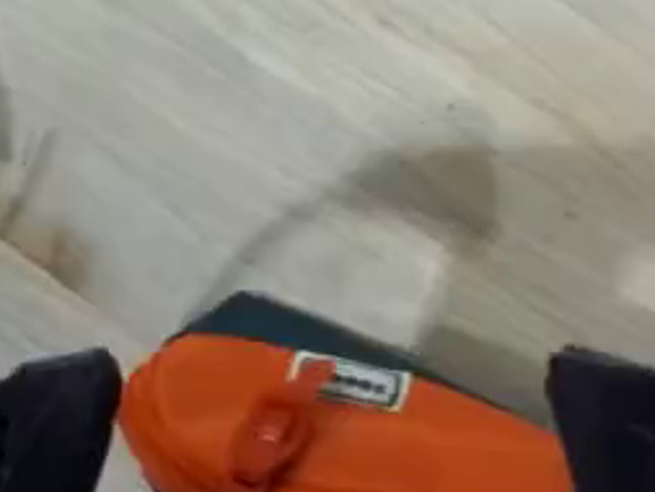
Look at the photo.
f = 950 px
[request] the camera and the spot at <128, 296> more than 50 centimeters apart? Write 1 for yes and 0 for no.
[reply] 0
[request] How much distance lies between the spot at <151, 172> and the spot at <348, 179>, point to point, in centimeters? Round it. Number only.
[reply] 7
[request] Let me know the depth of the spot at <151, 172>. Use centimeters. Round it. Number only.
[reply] 34
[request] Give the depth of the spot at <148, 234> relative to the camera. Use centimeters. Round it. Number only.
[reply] 34
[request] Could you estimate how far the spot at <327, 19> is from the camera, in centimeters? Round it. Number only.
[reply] 34
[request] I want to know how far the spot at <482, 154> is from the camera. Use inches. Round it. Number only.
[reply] 13
